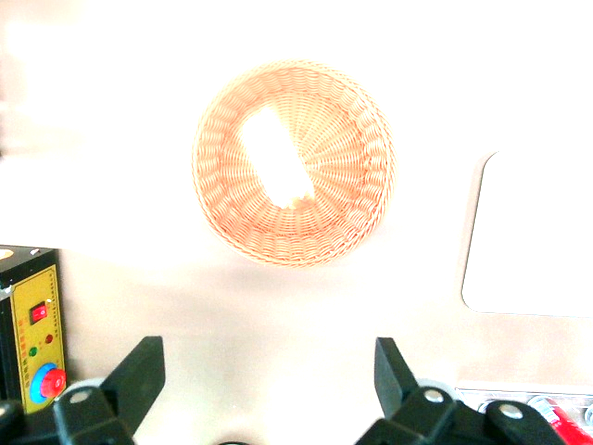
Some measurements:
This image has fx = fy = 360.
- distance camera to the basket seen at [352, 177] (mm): 543
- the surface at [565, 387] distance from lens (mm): 640
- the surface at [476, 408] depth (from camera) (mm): 638
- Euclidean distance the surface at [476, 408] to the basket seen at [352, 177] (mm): 473
